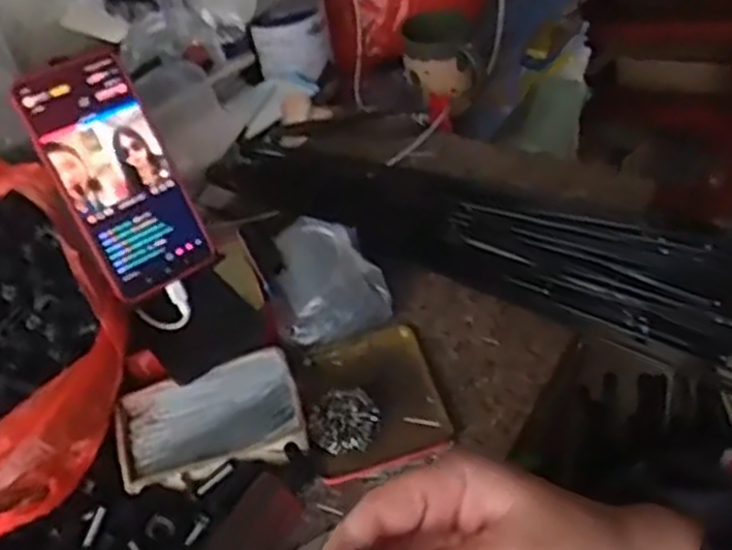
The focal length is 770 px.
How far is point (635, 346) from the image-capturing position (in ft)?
1.937

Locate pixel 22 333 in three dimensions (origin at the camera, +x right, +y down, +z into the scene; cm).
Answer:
(-24.1, 4.1, 55.5)

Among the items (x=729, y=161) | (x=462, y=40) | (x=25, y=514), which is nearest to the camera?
(x=25, y=514)

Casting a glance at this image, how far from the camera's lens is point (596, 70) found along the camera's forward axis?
152.8cm

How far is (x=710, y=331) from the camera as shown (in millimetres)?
568

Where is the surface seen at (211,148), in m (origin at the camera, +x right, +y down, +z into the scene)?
(-0.161, -0.131, 0.811)

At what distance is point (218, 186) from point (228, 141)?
71mm

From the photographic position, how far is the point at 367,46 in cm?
97.1

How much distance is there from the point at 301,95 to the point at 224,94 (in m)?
0.140

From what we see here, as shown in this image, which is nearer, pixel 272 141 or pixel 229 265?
pixel 229 265

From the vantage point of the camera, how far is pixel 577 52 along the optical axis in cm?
124.1

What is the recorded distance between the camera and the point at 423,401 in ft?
1.896

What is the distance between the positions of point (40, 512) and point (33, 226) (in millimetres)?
215

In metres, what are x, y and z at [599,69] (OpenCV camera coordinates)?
(0.468, -0.411, 1.528)

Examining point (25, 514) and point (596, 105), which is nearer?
point (25, 514)

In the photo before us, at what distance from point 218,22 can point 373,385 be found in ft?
1.544

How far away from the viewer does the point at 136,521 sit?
0.519 m

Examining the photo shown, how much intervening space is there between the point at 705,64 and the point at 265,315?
1224 mm

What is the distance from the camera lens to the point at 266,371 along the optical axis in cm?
58.9

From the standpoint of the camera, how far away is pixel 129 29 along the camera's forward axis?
2.763ft

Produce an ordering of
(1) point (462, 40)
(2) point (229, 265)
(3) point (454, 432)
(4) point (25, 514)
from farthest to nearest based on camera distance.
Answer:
(1) point (462, 40) → (2) point (229, 265) → (3) point (454, 432) → (4) point (25, 514)

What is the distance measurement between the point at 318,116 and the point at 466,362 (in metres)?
0.387
